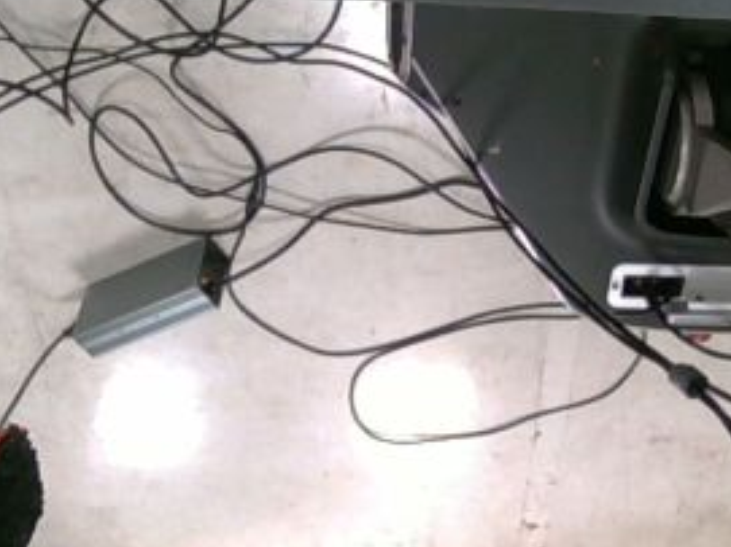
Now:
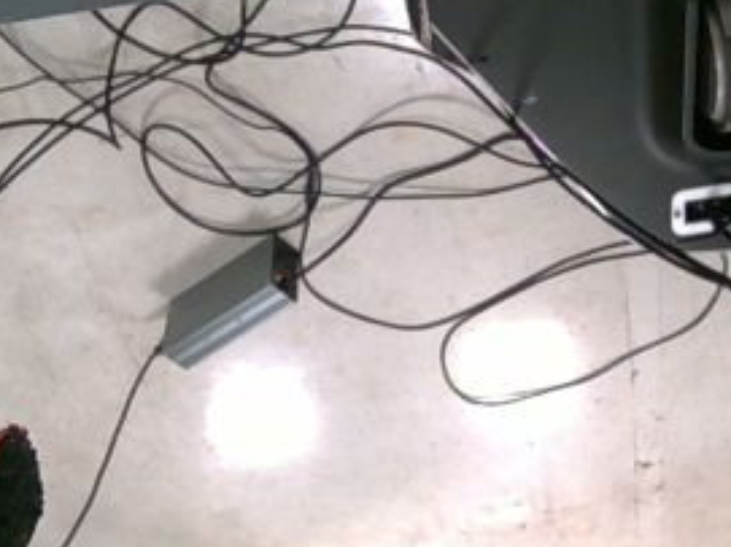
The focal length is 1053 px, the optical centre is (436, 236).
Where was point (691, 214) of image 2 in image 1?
[629, 288]
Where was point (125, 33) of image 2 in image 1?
[99, 9]
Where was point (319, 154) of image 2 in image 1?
[268, 166]
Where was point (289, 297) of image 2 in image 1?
[212, 302]
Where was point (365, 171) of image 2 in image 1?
[311, 190]
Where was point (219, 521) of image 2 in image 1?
[94, 517]
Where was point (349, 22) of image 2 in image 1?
[324, 41]
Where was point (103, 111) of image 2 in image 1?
[61, 84]
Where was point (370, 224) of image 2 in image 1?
[306, 244]
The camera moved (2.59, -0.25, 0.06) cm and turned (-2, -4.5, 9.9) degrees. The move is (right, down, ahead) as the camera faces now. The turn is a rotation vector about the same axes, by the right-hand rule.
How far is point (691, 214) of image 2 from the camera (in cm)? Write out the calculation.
Same point in image 1: (629, 288)
Lens distortion: small
With the camera's turn undone = (629, 288) rotated by (2, 4.5, -9.9) degrees = (718, 210)
Parallax in x = 718 - 691 = 27 px
Pixels from centre = 718 - 436 = 282 px
Depth = (focal length × move right - pixels from centre × move ahead) / parallax = (1053 × 2.59 - 282 × 0.06) / 27 = (2727.27 - 16.92) / 27 = 2710.35 / 27 = 100.4 cm
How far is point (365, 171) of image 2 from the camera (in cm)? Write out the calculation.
Same point in image 1: (311, 190)
Lens distortion: small
With the camera's turn undone = (311, 190) rotated by (2, 4.5, -9.9) degrees = (385, 169)
Parallax in x = 385 - 365 = 20 px
Pixels from centre = 385 - 436 = -51 px
Depth = (focal length × move right - pixels from centre × move ahead) / parallax = (1053 × 2.59 - (-51) × 0.06) / 20 = (2727.27 - (-3.06)) / 20 = 2730.33 / 20 = 136.5 cm
